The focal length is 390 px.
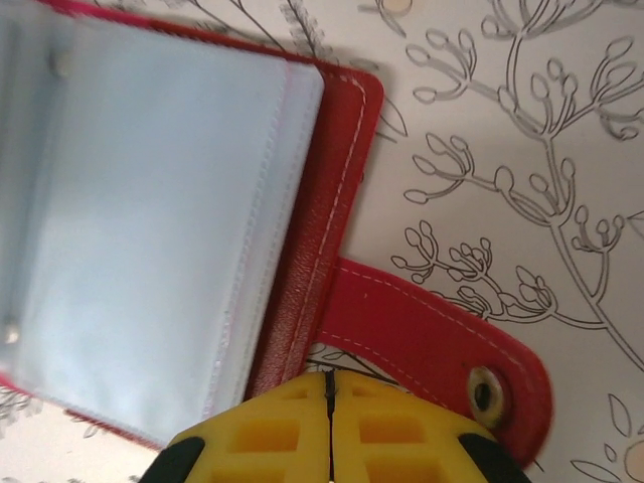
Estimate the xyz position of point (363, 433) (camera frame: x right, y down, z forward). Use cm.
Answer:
(0.7, 3.4, 6.9)

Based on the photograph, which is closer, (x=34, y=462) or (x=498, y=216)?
(x=498, y=216)

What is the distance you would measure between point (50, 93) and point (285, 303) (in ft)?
0.24

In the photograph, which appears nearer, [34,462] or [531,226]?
[531,226]

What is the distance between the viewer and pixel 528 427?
75 millimetres

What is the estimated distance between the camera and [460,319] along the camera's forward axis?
8.6 cm

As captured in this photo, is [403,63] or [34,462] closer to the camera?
[403,63]

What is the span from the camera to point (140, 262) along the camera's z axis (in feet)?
0.29

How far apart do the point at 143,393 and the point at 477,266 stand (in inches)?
3.31

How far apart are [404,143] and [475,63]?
0.077ft

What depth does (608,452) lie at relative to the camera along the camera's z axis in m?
0.09

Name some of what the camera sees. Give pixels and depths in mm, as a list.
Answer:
- metal snap [485,390]: 80 mm

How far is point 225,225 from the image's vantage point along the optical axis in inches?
3.38

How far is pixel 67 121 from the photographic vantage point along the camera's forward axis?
0.09 meters

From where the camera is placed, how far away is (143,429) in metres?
0.09

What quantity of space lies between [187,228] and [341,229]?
35mm

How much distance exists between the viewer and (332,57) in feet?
0.30

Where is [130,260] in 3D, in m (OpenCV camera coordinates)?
(-0.045, 0.004, 0.090)
